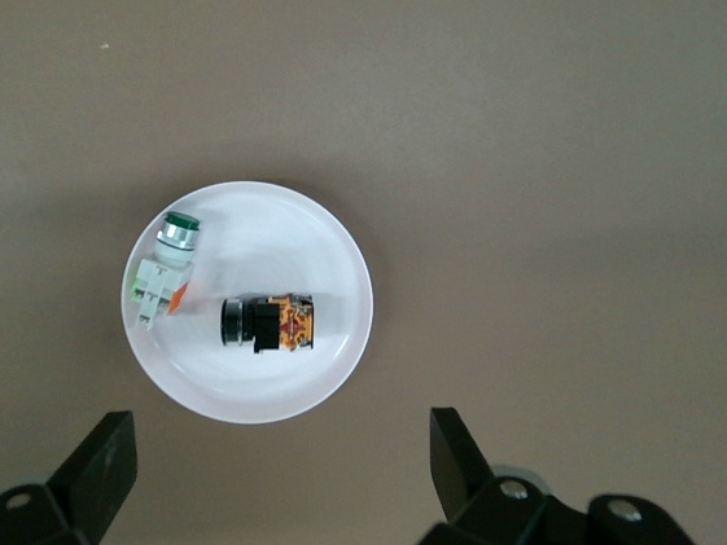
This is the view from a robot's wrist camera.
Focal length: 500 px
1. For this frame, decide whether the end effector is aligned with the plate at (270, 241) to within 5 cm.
Yes
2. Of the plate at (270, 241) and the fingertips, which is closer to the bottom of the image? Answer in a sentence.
The fingertips are closer to the bottom edge than the plate at (270, 241).
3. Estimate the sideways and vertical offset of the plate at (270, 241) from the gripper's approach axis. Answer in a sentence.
The alignment correction needed for the plate at (270, 241) in the gripper frame is 2.1 cm left and 3.1 cm up.
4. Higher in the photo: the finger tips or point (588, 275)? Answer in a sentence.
In the photo, point (588, 275) appears higher than the finger tips.
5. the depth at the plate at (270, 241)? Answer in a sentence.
Measured from the camera, the plate at (270, 241) is 37.7 cm away.
